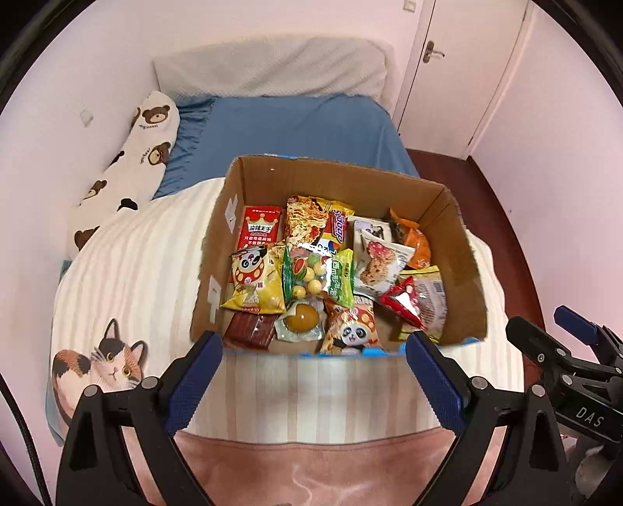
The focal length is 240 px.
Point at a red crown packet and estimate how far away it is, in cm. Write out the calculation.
Pixel: (260, 232)
Edges: (241, 225), (278, 232)
Size in pixels = sqrt((278 - 241)^2 + (232 - 225)^2) = 38 px
True size: about 5.5 cm
Depth = focal length * true size / size in pixels = 240 * 5.5 / 38 = 34.7 cm
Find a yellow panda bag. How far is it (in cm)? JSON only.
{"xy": [257, 280], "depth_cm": 25.8}
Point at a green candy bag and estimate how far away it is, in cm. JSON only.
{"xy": [317, 276], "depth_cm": 26.9}
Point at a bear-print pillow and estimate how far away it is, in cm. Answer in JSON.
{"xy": [132, 156], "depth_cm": 77.5}
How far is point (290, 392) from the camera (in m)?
0.260
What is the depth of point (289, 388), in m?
0.261
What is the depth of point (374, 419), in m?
0.256
